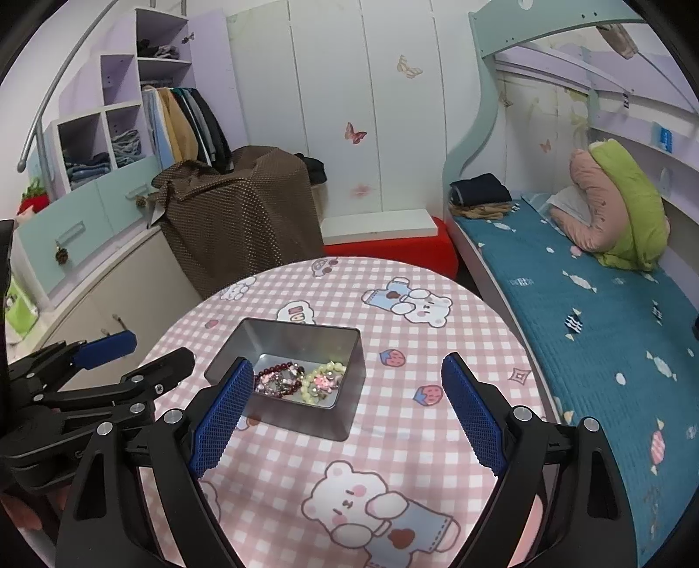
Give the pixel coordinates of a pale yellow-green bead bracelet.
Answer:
(321, 380)

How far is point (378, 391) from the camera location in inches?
11.00

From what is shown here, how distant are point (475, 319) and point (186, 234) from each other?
40.64 inches

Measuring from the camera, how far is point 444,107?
3.892ft

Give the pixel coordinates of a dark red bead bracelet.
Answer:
(273,371)

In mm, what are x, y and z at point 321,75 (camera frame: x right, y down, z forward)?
(-127, -1181, 1138)

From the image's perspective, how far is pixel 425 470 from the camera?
0.197 meters

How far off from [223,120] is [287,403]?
1.619 meters

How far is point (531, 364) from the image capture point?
595mm

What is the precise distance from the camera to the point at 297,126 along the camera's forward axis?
4.348ft

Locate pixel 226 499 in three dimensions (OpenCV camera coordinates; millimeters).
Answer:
(-115, 204, 186)

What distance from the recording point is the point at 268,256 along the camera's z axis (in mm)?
926

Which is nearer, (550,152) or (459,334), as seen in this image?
(459,334)

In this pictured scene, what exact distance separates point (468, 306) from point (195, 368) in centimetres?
40.7

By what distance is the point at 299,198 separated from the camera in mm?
1106

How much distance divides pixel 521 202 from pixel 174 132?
199.1cm

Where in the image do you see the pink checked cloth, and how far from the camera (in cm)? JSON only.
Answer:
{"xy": [437, 340], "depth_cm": 32.5}

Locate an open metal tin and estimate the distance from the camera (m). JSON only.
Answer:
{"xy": [344, 394], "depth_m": 0.221}

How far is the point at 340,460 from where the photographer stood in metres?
0.219

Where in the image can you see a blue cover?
(590,296)

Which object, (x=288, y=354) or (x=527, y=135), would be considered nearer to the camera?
(x=288, y=354)
